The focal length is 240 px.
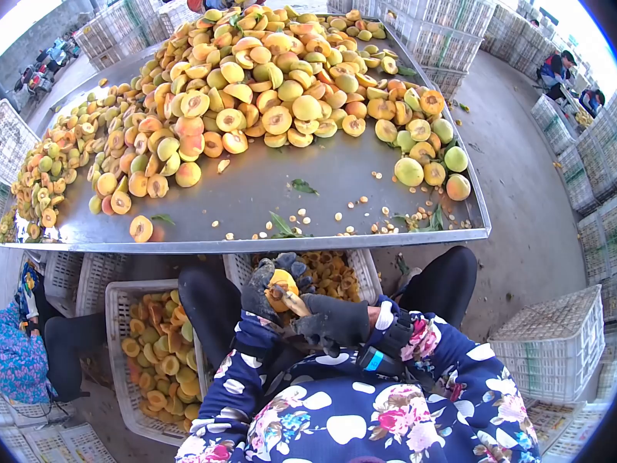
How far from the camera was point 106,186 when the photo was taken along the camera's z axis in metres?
0.455

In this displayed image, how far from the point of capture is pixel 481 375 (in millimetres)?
197

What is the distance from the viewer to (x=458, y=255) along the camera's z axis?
16.39 inches

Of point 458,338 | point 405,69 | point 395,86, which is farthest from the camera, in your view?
point 405,69

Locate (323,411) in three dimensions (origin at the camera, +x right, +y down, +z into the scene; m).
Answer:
(0.022, 0.219, 0.226)

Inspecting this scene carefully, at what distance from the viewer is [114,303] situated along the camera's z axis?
0.541m

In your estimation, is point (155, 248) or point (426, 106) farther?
point (426, 106)

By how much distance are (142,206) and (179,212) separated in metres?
0.131

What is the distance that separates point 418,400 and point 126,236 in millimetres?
665

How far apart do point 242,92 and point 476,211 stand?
1.990 ft

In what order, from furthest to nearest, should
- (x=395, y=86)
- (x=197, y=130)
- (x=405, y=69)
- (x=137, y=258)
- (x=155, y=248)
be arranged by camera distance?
(x=137, y=258) > (x=405, y=69) > (x=395, y=86) > (x=197, y=130) > (x=155, y=248)

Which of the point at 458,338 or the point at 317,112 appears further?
the point at 317,112

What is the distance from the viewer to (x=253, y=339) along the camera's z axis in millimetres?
322

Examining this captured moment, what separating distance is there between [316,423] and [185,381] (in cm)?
49.7

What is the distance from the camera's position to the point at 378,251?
0.857m

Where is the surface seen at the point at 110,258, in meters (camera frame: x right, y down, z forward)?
(-0.801, 0.114, 0.710)

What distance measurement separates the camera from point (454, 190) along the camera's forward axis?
0.467m

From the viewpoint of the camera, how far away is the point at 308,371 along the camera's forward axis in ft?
1.166

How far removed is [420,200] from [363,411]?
0.441m

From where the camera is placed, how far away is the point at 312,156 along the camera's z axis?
54.0 cm

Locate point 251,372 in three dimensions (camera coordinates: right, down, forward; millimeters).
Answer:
(-82, 212, 303)

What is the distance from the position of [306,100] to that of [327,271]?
49.0 centimetres

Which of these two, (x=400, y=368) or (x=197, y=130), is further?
(x=197, y=130)
